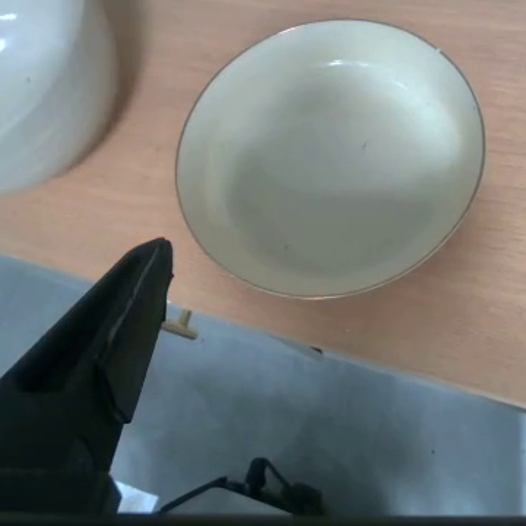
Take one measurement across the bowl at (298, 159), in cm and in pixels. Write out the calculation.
True span ~ 14.7 cm
Opposite edges: (177, 159), (482, 159)
Span in the image = 482 - 177 = 305 px
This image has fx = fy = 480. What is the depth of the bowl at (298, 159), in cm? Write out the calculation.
Distance = focal length * true span / span in the image = 480 * 14.7 / 305 = 23.1 cm
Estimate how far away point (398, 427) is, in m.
0.92
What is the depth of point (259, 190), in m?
0.25
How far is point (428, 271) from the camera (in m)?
0.22
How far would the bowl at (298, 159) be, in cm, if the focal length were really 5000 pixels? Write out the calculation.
Distance = focal length * true span / span in the image = 5000 * 14.7 / 305 = 241.0 cm
